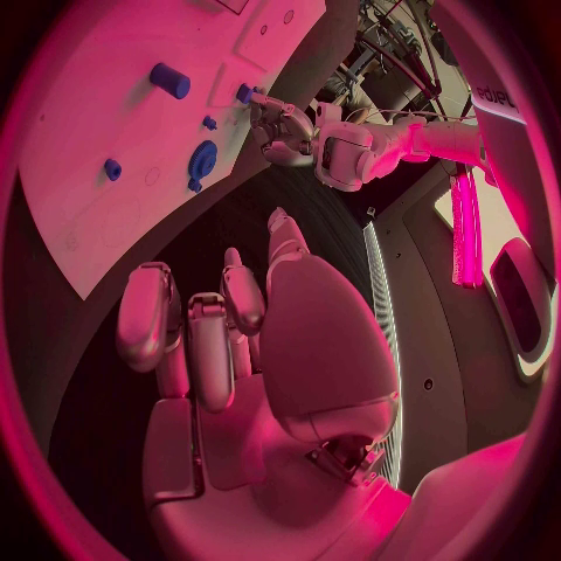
### i need the depth for the surface at 203,147
20.3cm

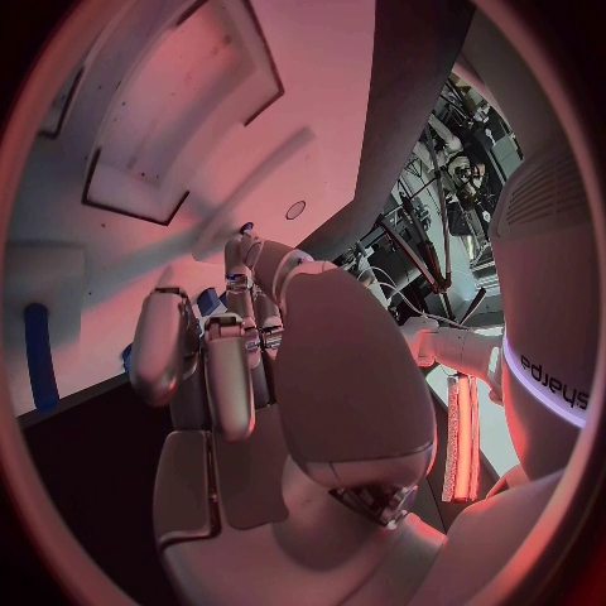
### i need the depth for the surface at 231,224
11.2cm

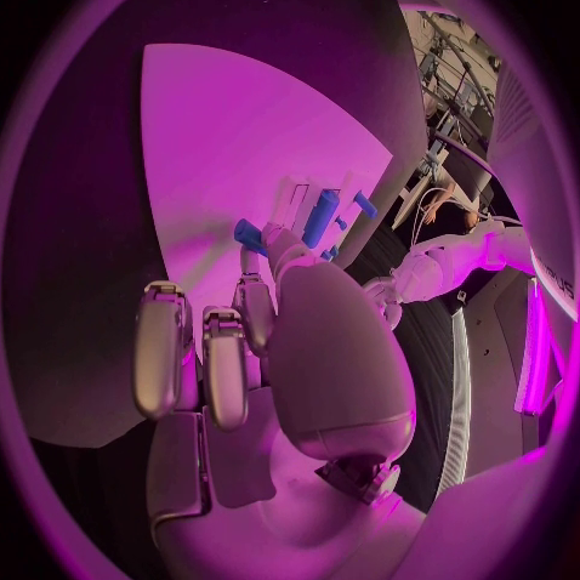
### i need the depth for the surface at 420,175
112.7cm

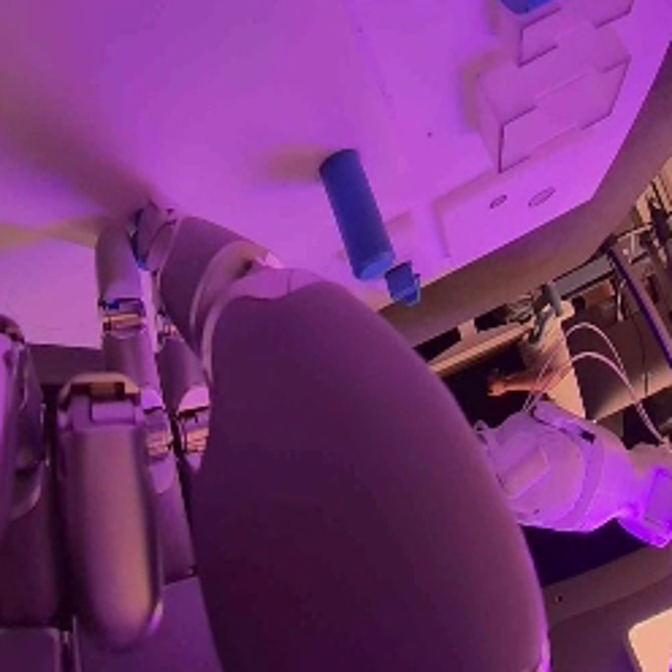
### i need the depth for the surface at 356,4
9.1cm

